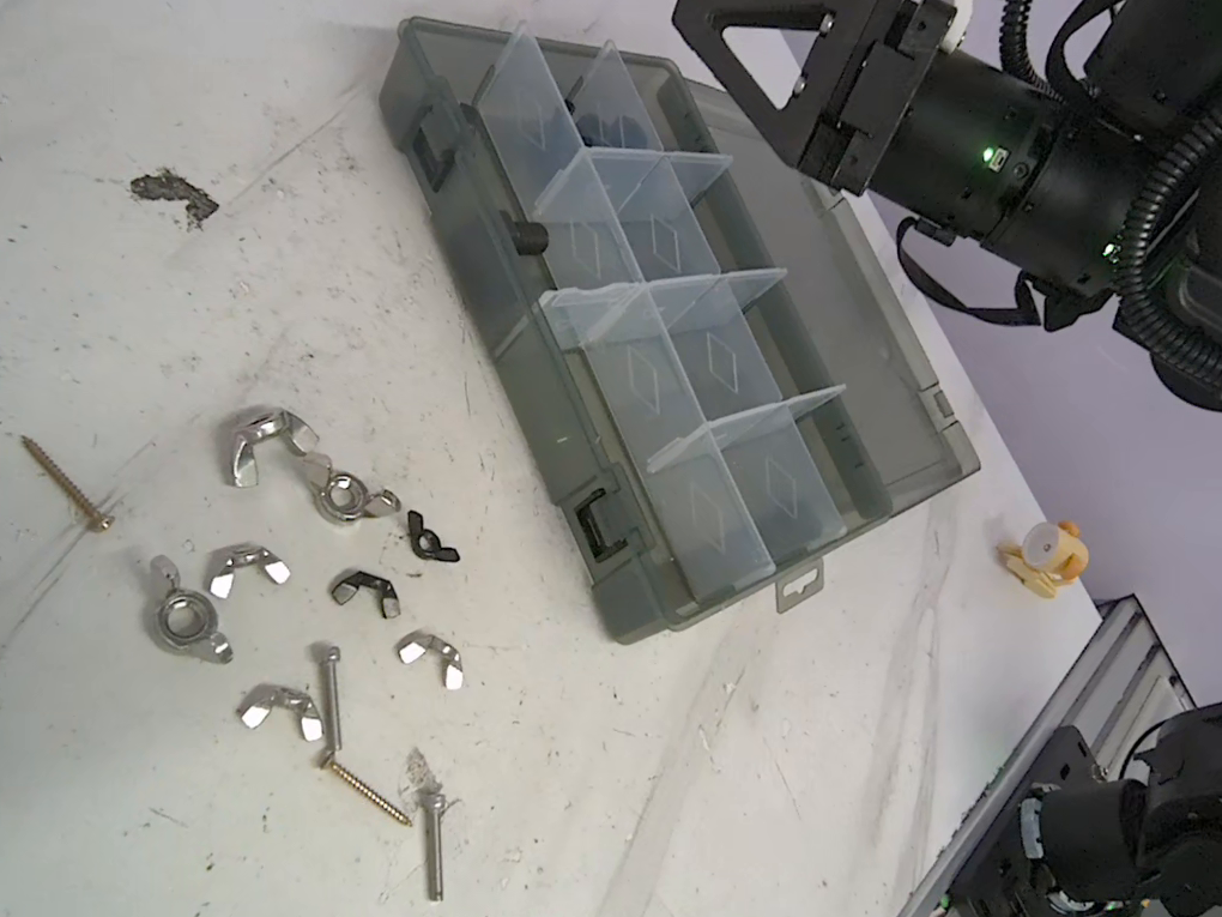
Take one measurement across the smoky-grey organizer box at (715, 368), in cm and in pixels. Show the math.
Physical size ≈ 31.4 cm
Opposite edges: (573, 44), (813, 591)
Size in the image = √((813 − 573)² + (591 − 44)²) = 597 px
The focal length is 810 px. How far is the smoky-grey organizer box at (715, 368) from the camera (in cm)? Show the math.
Depth = focal length × physical size ÷ size in the image = 810 × 31.4 ÷ 597 = 42.6 cm
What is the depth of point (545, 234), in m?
0.433
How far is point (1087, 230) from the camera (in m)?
0.310
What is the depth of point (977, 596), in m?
0.582
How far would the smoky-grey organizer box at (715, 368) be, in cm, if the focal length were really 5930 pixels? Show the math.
Depth = focal length × physical size ÷ size in the image = 5930 × 31.4 ÷ 597 = 311.9 cm
